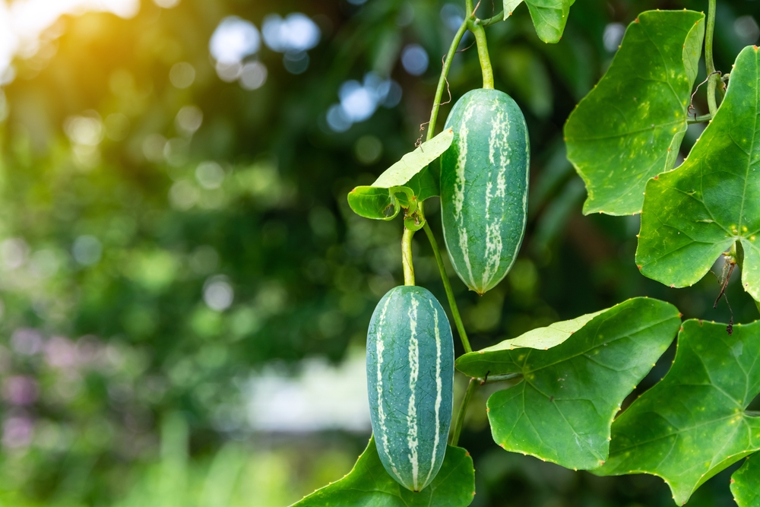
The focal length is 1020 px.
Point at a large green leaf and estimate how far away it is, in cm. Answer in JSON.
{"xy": [574, 380], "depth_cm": 28.8}
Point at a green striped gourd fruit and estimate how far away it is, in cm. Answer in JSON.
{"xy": [410, 383], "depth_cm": 26.6}
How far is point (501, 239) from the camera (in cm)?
27.4
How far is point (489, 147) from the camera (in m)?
0.275
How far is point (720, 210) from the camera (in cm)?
28.2
